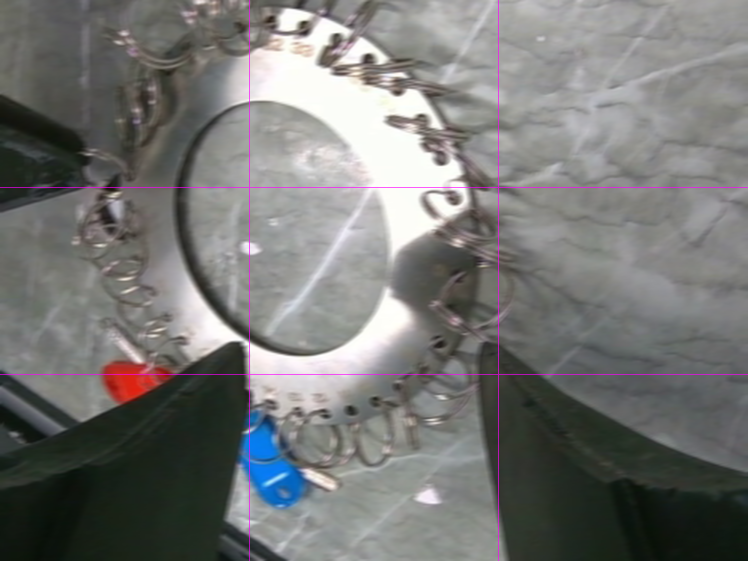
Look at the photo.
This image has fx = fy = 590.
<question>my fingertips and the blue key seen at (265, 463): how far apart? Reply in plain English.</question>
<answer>From the fingertips, the distance to the blue key seen at (265, 463) comes to 0.104 meters.</answer>
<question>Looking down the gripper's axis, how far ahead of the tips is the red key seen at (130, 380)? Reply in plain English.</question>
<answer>Projected onto the approach axis, the distance from the fingertips to the red key seen at (130, 380) comes to 0.051 meters.</answer>
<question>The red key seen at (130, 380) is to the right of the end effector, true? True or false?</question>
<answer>False.</answer>
